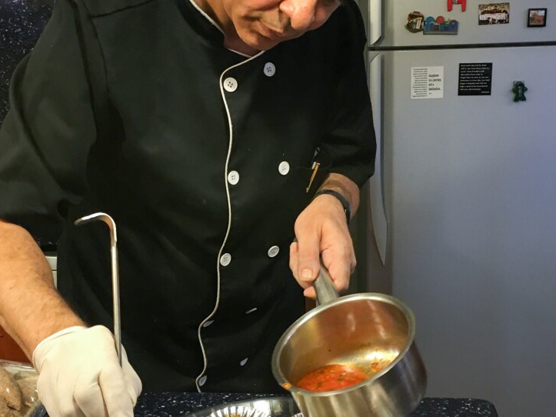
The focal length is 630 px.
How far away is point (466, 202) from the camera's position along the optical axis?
1712 millimetres

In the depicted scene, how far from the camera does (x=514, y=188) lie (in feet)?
5.55

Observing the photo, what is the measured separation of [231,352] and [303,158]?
1.14ft

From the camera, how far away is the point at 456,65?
1.62 m

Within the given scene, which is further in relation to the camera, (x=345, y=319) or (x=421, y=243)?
(x=421, y=243)

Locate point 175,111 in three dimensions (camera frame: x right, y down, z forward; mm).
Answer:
(-147, -138, 893)

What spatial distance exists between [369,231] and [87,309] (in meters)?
0.93

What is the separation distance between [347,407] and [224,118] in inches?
19.0

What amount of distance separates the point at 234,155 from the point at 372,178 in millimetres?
829

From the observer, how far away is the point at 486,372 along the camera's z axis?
180cm

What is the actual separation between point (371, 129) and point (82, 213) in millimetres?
522

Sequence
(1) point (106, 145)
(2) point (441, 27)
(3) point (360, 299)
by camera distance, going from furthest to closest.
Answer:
1. (2) point (441, 27)
2. (1) point (106, 145)
3. (3) point (360, 299)

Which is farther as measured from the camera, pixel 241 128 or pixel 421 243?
pixel 421 243

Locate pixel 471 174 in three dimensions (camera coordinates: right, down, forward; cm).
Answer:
(52, -9, 169)

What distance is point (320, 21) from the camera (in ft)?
2.58

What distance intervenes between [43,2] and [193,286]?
115cm

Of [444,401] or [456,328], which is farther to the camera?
[456,328]

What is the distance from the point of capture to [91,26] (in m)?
0.82

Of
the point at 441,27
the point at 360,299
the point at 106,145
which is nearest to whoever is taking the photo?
the point at 360,299

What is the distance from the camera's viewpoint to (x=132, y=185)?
0.93 meters

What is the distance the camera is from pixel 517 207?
1701 millimetres

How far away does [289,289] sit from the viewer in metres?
1.13

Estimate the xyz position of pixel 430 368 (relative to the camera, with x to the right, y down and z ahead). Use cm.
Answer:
(44, 46, 181)
